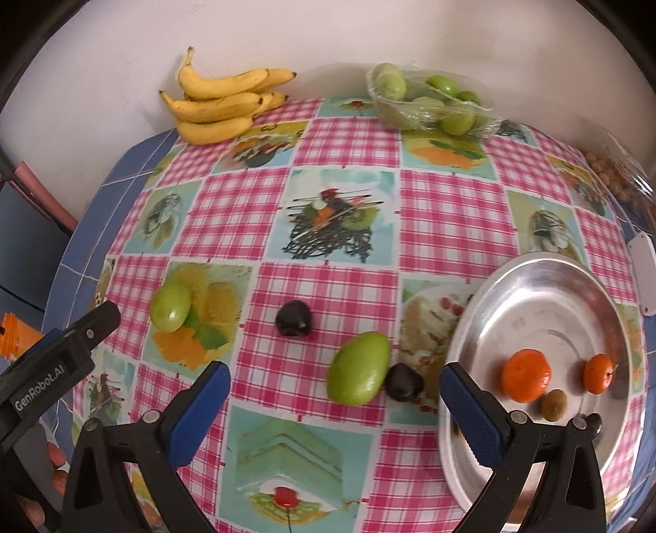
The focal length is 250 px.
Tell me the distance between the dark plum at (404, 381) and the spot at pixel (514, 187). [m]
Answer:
0.250 metres
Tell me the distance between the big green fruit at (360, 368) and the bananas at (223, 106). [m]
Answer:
0.381 metres
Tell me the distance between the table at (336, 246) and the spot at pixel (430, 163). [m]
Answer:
0.150 metres
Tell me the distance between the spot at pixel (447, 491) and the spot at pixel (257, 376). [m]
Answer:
0.176 metres
